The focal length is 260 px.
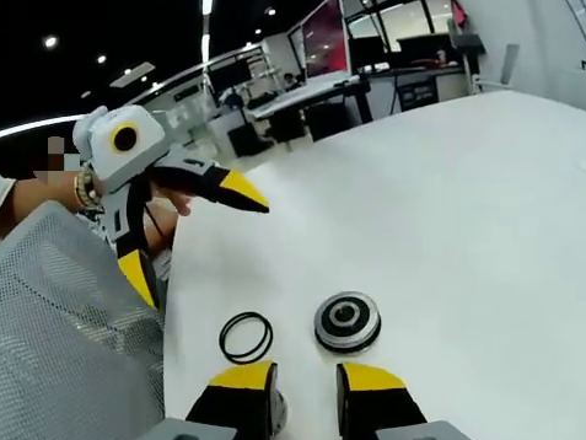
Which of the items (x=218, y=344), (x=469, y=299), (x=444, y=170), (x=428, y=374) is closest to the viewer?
(x=428, y=374)

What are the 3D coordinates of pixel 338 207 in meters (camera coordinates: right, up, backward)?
(0.052, 0.015, -0.297)

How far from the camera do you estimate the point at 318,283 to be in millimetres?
210

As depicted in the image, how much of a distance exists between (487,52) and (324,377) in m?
2.19

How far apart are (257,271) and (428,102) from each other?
1908mm

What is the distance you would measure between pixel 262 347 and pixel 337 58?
1.997 feet

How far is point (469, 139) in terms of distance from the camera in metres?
0.34

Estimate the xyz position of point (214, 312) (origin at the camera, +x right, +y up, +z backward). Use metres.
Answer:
(-0.072, -0.084, -0.219)

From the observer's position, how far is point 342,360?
0.476ft

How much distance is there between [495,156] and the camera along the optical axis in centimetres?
27.4

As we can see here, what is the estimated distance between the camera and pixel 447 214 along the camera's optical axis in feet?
0.72

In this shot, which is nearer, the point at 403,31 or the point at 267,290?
the point at 267,290

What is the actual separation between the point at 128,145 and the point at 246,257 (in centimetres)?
16.8

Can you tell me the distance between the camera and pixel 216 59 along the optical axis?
4.01 m

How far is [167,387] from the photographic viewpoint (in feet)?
0.53

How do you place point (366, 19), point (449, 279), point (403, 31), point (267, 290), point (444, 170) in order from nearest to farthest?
point (449, 279) < point (267, 290) < point (444, 170) < point (403, 31) < point (366, 19)

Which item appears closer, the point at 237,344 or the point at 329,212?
the point at 237,344

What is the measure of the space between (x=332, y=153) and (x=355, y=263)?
0.29m

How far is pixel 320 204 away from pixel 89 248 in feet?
0.94

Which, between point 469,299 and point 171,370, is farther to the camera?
point 171,370

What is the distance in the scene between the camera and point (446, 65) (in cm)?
150.7

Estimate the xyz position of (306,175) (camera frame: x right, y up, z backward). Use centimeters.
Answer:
(2.1, 7.1, -40.9)

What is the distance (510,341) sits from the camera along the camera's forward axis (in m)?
0.10
